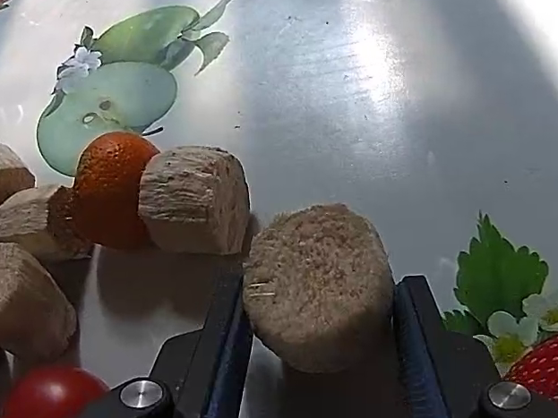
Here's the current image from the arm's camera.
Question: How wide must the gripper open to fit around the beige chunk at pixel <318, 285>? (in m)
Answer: 0.030 m

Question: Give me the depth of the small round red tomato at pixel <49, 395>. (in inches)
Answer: 4.1 in

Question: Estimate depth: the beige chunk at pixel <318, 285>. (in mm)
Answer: 105 mm

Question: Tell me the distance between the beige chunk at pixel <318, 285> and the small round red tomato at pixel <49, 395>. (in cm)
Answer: 6.7 cm

